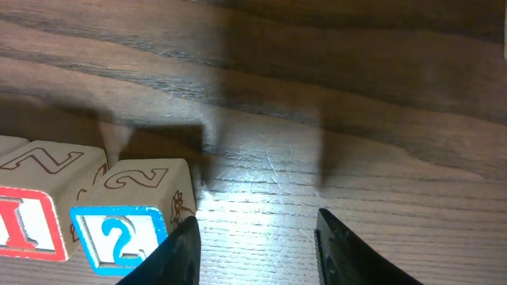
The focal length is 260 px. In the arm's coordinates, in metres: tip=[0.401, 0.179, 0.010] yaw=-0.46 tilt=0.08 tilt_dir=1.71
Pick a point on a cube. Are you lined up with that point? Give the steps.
Cube: pixel (11, 142)
Where the gripper would land: (252, 207)
Gap right in the image: about -0.093 m
Gap up in the image: about 0.031 m
Image right, in the arm's axes = (cos(yaw), sin(yaw)) = (cos(-0.46), sin(-0.46)) = (0.896, -0.444)
Image up, in the arm's axes = (-sin(yaw), cos(yaw)) = (0.444, 0.896)
Move = gap right * image right + gap up * image up = -0.093 * (0.896, -0.444) + 0.031 * (0.444, 0.896) = (-0.070, 0.069) m
Goal = tip + move = (0.401, 0.179) + (-0.070, 0.069) = (0.331, 0.248) m
Distance to move = sqrt((-0.070)^2 + 0.069^2) = 0.098 m
Lined up (within 0.02 m)? 0.098 >= 0.02, so no
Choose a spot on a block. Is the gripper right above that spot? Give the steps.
Block: pixel (50, 170)
Where the gripper would land: (252, 207)
Gap right in the image: about -0.067 m
Gap up in the image: about 0.027 m
Image right, in the arm's axes = (cos(yaw), sin(yaw)) = (cos(-0.46), sin(-0.46)) = (0.896, -0.444)
Image up, in the arm's axes = (-sin(yaw), cos(yaw)) = (0.444, 0.896)
Move = gap right * image right + gap up * image up = -0.067 * (0.896, -0.444) + 0.027 * (0.444, 0.896) = (-0.048, 0.054) m
Goal = tip + move = (0.401, 0.179) + (-0.048, 0.054) = (0.353, 0.233) m
Distance to move = sqrt((-0.048)^2 + 0.054^2) = 0.072 m
Lined up (within 0.02 m)? 0.072 >= 0.02, so no
